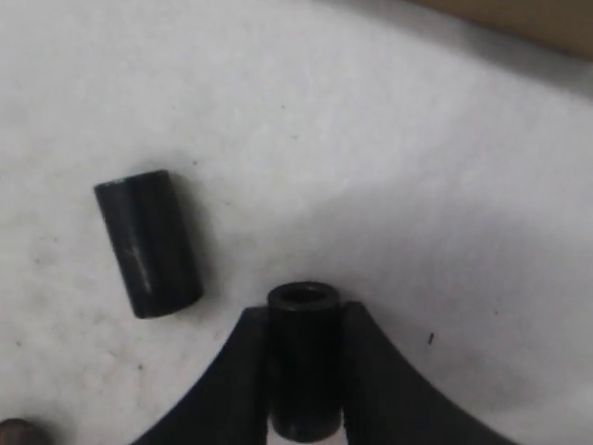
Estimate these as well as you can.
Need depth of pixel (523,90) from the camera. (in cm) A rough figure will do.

11 cm.

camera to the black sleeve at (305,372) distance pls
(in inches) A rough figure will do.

4 in.

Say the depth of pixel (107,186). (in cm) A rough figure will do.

10 cm.

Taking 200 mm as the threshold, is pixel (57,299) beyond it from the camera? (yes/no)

No.

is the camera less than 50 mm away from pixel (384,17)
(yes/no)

No.

